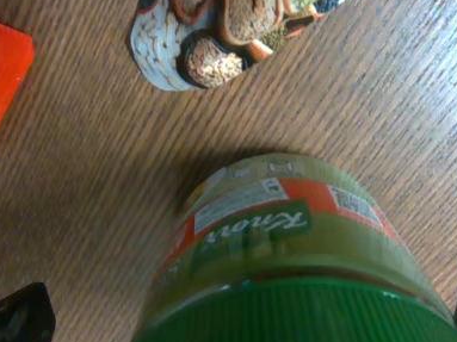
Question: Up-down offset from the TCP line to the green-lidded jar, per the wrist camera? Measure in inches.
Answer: 1.2 inches up.

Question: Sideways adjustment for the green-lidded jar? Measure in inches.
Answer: 0.2 inches to the right.

